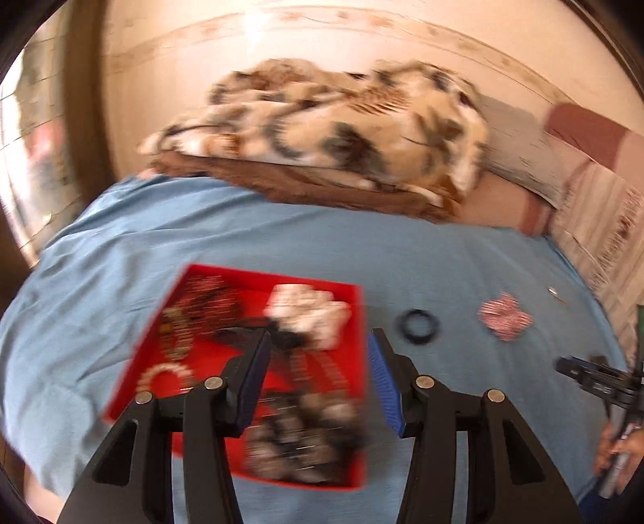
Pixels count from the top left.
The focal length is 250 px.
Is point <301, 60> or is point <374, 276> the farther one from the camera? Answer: Point <301, 60>
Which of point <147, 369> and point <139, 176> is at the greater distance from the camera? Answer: Point <139, 176>
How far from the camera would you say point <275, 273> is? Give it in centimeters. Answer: 36.3 cm
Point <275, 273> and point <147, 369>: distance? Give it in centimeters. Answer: 22.6 cm
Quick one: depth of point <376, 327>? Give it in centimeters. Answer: 30.6 cm
